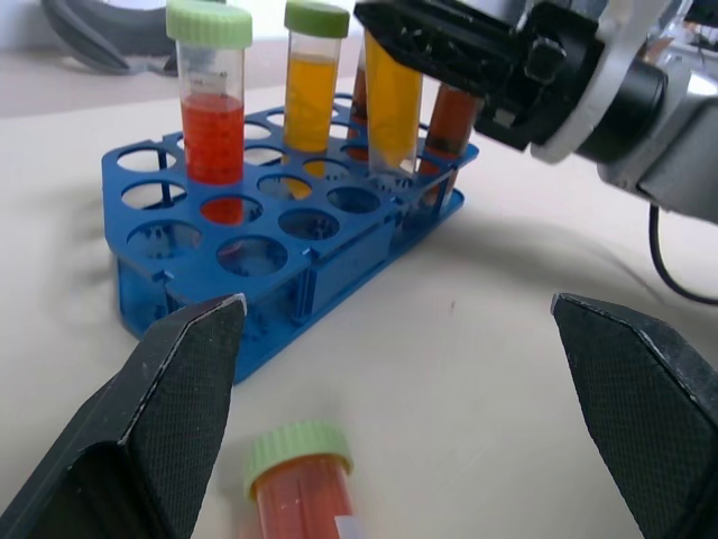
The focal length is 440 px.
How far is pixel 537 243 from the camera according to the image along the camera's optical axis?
1.008 feet

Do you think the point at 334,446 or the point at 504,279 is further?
the point at 504,279

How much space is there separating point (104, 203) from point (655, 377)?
0.205 meters

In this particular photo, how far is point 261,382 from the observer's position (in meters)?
0.183

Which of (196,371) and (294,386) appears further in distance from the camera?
(294,386)

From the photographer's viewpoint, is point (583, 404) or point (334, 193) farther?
point (334, 193)

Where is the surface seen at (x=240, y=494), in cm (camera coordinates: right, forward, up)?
(-3.9, 14.5, -7.4)

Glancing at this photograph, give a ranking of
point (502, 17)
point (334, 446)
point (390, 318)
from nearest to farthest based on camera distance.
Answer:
point (334, 446) → point (502, 17) → point (390, 318)

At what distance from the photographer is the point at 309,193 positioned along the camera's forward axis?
23.6 cm

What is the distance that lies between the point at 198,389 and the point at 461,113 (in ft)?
0.812

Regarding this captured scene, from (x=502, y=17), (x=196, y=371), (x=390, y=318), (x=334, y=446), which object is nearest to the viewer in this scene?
(x=196, y=371)

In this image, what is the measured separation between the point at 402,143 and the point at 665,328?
0.175m

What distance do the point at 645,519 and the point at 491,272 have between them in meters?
0.208

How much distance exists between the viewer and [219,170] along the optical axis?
0.214m

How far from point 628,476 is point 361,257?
0.543 ft

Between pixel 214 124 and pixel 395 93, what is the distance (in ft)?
0.279

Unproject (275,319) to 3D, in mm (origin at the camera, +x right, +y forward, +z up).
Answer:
(-38, 204, -22)

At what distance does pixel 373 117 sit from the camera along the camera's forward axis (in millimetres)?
226

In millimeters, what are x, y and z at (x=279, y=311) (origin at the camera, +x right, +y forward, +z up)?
(-36, 206, -19)

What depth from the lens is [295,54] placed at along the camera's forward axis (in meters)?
0.236

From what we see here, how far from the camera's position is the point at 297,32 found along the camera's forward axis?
0.744 feet

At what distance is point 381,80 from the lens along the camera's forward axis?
0.209 metres

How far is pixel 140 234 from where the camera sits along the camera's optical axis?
0.187 meters
